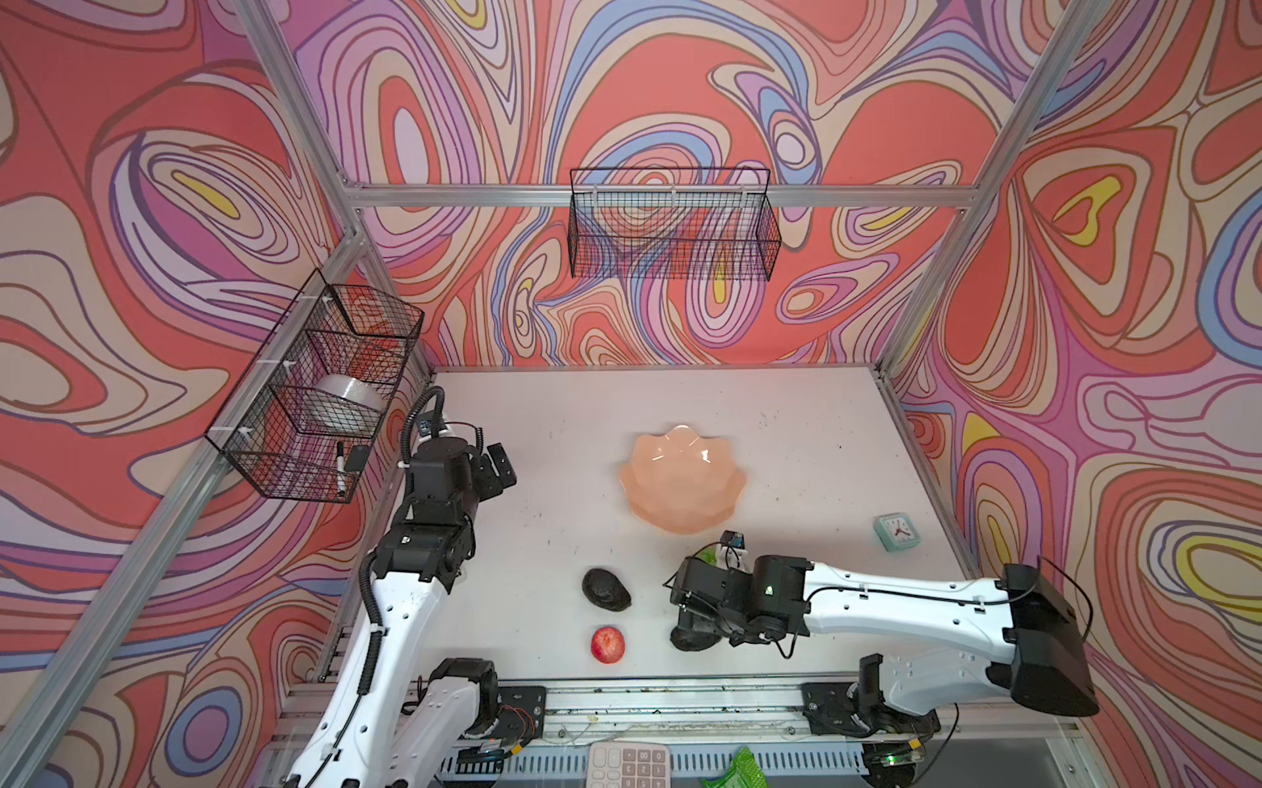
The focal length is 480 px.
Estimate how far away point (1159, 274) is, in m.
0.617
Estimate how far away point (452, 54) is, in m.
0.770
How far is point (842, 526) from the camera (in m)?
0.959
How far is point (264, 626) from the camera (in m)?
0.726
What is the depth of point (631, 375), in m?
1.268
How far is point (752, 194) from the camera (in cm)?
90.6
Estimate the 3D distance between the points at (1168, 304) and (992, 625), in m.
0.512
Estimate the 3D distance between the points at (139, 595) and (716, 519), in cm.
80.1
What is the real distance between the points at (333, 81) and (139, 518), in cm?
70.4
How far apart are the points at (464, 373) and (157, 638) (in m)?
0.795
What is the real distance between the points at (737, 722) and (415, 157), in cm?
110.4
